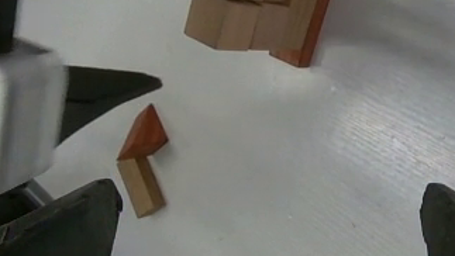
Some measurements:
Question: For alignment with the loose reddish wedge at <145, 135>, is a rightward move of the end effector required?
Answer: No.

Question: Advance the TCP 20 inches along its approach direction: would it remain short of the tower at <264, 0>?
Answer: No.

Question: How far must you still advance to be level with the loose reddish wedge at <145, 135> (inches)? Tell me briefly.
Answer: About 9.2 inches.

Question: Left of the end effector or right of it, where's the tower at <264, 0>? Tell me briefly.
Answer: Left, that's it.

